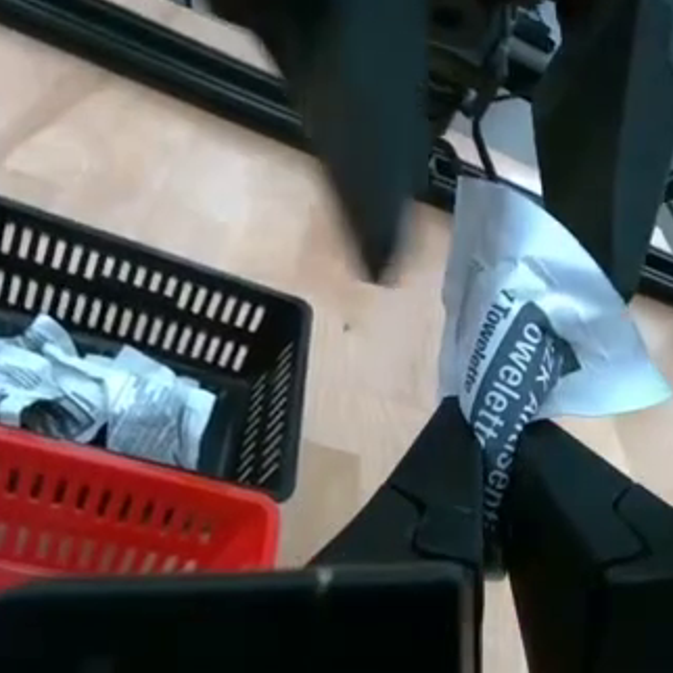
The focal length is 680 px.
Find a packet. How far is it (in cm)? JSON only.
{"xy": [536, 329], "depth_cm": 9.4}
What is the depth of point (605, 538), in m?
0.062
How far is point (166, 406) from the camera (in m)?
0.271
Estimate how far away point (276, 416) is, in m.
0.279
